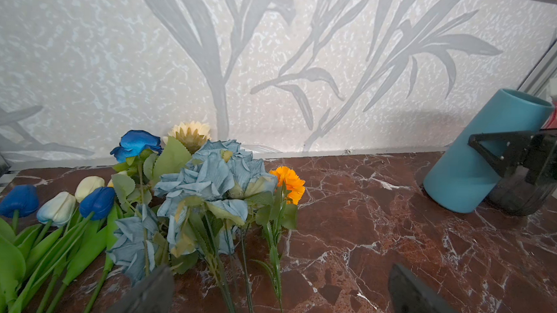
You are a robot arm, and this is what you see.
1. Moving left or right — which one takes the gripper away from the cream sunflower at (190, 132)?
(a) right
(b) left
(a) right
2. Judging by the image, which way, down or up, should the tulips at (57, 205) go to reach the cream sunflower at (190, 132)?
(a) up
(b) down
(a) up
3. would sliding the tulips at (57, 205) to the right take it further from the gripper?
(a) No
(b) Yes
(a) No
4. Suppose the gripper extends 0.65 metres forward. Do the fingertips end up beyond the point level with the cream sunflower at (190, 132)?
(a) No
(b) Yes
(b) Yes
